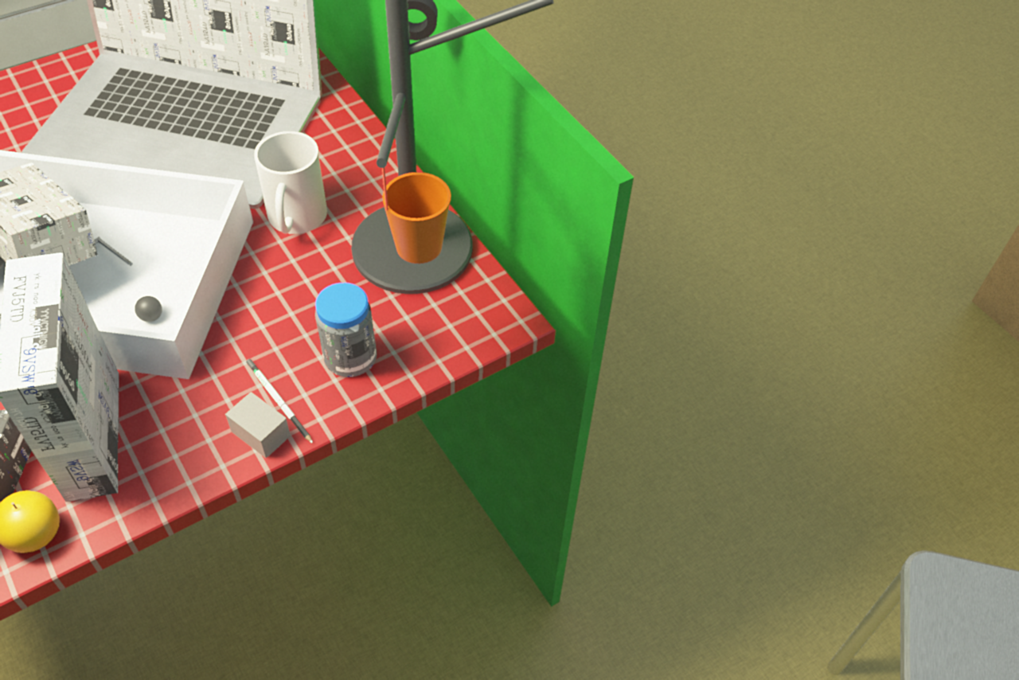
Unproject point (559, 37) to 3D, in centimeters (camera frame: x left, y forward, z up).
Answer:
(-15.2, 312.2, 92.8)

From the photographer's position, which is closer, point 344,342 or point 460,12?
point 344,342

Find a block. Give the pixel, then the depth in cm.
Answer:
[258,424], 112.4 cm

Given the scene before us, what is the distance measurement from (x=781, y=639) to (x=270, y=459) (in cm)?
124.0

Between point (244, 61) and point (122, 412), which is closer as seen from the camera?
point (122, 412)

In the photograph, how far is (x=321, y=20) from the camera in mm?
1709

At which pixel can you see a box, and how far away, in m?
[59,377], 0.955 m

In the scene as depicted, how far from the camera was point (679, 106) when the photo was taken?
294.1 centimetres

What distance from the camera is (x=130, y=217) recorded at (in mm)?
1354

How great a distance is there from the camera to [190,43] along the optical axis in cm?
149.3

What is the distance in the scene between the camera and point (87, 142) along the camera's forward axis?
1.43m

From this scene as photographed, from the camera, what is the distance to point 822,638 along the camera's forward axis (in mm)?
1982

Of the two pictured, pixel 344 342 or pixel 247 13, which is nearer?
pixel 344 342

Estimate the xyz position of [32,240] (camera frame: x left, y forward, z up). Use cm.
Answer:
(54.2, 115.7, 11.3)

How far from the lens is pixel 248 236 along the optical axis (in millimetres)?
1344

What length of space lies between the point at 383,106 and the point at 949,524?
1.45m

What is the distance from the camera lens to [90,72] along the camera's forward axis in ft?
4.98

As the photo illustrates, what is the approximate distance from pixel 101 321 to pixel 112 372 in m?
0.10

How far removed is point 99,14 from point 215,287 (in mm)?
538
